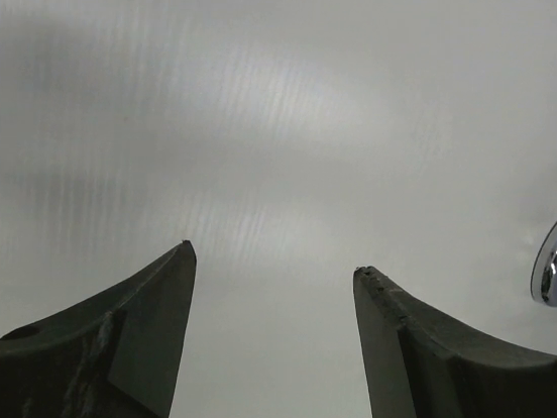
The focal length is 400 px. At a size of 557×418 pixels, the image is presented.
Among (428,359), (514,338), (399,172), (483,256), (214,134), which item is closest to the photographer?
(428,359)

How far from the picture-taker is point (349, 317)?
13.15 inches

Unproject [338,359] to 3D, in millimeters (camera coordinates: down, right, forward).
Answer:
(134, 54, 343)

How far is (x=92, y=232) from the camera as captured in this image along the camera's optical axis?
0.698 ft

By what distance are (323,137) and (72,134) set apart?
5.88 inches

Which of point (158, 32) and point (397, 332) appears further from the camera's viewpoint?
point (158, 32)

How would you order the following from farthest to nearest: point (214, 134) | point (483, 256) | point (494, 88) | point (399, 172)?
point (483, 256)
point (494, 88)
point (399, 172)
point (214, 134)

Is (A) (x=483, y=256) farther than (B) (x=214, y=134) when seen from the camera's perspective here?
Yes

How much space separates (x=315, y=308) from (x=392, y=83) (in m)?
0.179

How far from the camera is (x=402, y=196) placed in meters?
0.322

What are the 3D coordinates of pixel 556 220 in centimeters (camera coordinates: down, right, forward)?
(1.4, 34.5, 47.2)

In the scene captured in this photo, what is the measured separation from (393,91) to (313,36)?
78 millimetres

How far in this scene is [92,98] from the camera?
0.641 feet

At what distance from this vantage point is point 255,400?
1.009 feet

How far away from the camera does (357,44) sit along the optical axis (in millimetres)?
260

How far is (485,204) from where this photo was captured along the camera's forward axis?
0.386m

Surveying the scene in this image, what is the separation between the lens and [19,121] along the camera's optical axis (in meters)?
0.184

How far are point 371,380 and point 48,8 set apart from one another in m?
0.198

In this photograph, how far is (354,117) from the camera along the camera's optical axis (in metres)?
0.275

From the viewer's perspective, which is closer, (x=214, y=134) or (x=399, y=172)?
(x=214, y=134)

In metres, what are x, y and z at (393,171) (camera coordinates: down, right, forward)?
(-0.030, 0.090, 0.309)

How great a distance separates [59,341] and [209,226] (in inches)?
7.08

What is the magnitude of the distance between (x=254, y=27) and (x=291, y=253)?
0.482 feet
